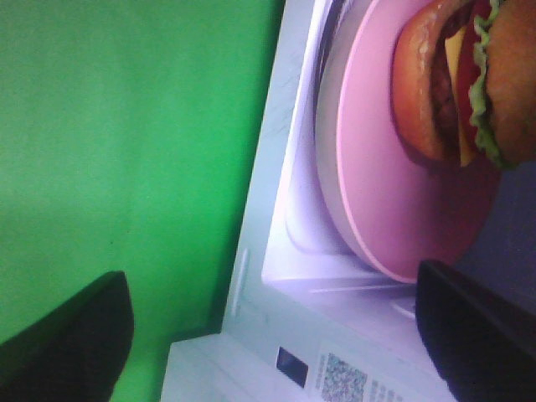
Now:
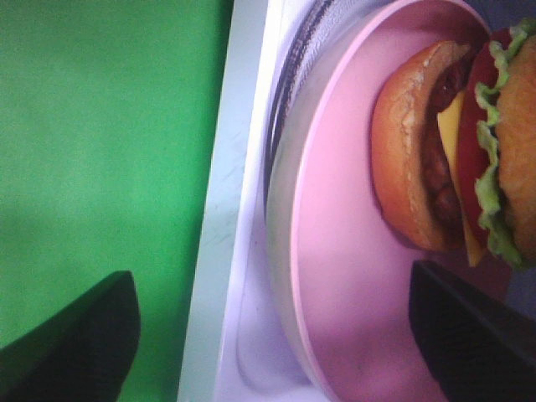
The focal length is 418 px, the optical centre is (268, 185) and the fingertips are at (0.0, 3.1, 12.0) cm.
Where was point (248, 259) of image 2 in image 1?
[299, 144]
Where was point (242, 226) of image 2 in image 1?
[296, 119]
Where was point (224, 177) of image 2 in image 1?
[282, 85]
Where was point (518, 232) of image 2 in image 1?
[498, 130]
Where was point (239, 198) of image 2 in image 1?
[295, 98]
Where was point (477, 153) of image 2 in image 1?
[472, 70]
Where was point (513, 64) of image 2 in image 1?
[503, 3]
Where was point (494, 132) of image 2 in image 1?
[485, 50]
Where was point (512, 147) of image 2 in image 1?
[497, 62]
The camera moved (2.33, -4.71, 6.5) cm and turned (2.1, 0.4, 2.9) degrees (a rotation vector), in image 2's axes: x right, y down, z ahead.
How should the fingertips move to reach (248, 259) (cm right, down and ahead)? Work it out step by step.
Match in image 1: (299, 144)
Lens distortion: small
Without the rotation = (299, 144) rotated by (-2.1, -0.4, -2.9) degrees = (294, 158)
Disparity in y = 158 - 259 = -101 px
Pixels from centre = 158 - 185 = -27 px
Depth = (focal length · move down - pixels from centre · move ahead) / disparity = (418 · (-4.71) - (-27) · 6.5) / (-101) = (-1968.78 - (-175.5)) / (-101) = -1793.28 / (-101) = 17.8 cm
Right of the camera = (x - centre x) · depth / focal length = (248 - 268) · 17.8 / 418 = -0.9 cm
Down from the camera = (y - centre y) · depth / focal length = (259 - 185) · 17.8 / 418 = 3.2 cm
From the fingertips = (right, down, depth) - fingertips = (-0.9, 3.2, 17.8) - (0.0, 3.1, 12.0) = (-0.9, 0.1, 5.8) cm
Is that point where the fingertips would close? no
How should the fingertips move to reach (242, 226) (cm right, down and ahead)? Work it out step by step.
Match in image 1: (296, 119)
Lens distortion: small
Without the rotation = (296, 119) rotated by (-2.1, -0.4, -2.9) degrees = (290, 133)
Disparity in y = 133 - 226 = -93 px
Pixels from centre = 133 - 185 = -52 px
Depth = (focal length · move down - pixels from centre · move ahead) / disparity = (418 · (-4.71) - (-52) · 6.5) / (-93) = (-1968.78 - (-338)) / (-93) = -1630.78 / (-93) = 17.5 cm
Right of the camera = (x - centre x) · depth / focal length = (242 - 268) · 17.5 / 418 = -1.1 cm
Down from the camera = (y - centre y) · depth / focal length = (226 - 185) · 17.5 / 418 = 1.7 cm
From the fingertips = (right, down, depth) - fingertips = (-1.1, 1.7, 17.5) - (0.0, 3.1, 12.0) = (-1.1, -1.4, 5.5) cm
Is that point where the fingertips would close? no
